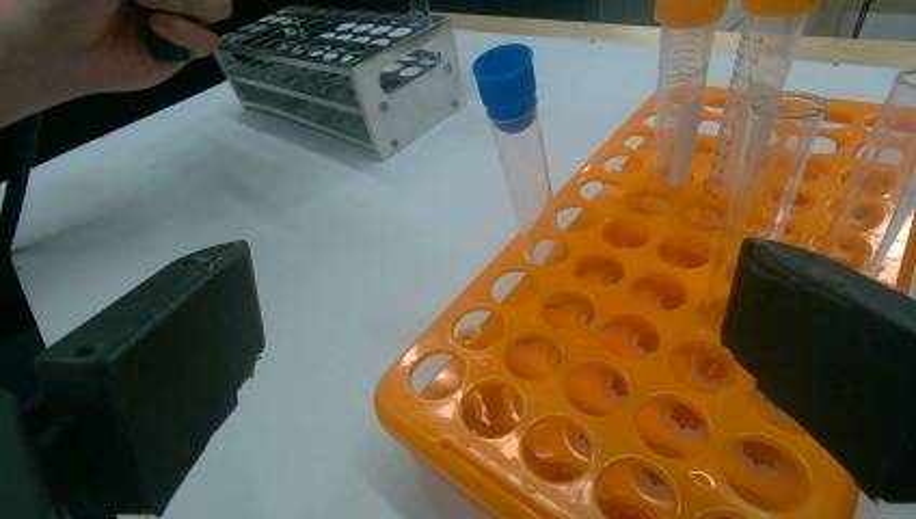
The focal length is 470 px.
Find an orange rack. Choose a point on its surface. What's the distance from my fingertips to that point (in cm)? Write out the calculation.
Where the fingertips would meet: pixel (494, 286), depth ≈ 11.2 cm
Orange rack: pixel (571, 396), depth ≈ 14.1 cm
Ahead = object depth − fingertip depth = 14.1 − 11.2 = 2.9 cm
Right of the fingertips ≈ 2.5 cm
Down from the fingertips ≈ 3.5 cm
Distance = √(ahead² + right² + down²) = √(2.9² + 2.5² + 3.5²) = 5.2 cm
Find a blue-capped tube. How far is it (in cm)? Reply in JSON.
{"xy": [504, 68], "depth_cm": 12.8}
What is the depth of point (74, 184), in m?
0.448
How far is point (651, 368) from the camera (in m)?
0.141
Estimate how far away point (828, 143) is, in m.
0.207
